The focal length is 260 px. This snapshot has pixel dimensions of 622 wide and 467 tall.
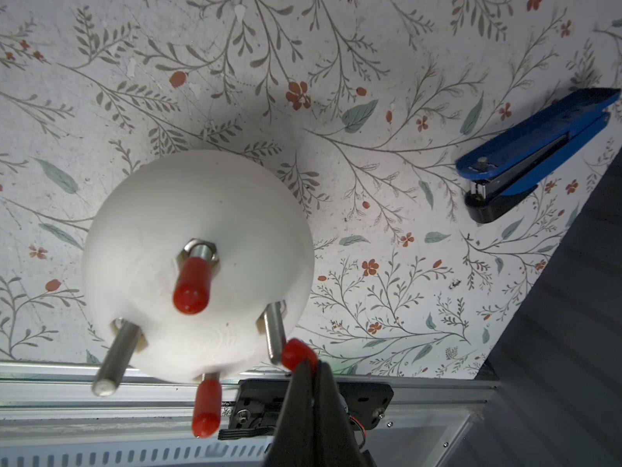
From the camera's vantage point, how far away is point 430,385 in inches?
14.59

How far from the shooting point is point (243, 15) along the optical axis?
0.541ft

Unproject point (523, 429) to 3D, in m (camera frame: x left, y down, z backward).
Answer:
(-0.319, 0.273, -0.389)

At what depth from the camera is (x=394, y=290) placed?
28.5cm

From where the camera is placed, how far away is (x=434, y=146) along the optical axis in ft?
0.761

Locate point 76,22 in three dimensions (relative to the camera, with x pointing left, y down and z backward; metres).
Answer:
(0.132, -0.111, -0.148)

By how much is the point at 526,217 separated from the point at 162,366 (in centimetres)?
36.5

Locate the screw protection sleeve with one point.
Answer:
[297,353]

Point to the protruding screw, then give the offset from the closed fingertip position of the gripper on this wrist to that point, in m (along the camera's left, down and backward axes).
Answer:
[275,331], offset (0.017, -0.011, -0.015)

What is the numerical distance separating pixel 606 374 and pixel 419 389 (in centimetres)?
22.5

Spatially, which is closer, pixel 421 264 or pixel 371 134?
pixel 371 134

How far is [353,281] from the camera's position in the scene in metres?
0.266

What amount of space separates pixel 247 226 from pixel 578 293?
482 mm

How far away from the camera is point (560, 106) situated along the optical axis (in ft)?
0.792

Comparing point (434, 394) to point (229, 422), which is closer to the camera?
point (229, 422)

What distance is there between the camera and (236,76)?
17.6 cm

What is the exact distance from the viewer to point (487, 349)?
371 mm

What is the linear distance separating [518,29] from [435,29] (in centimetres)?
8.0
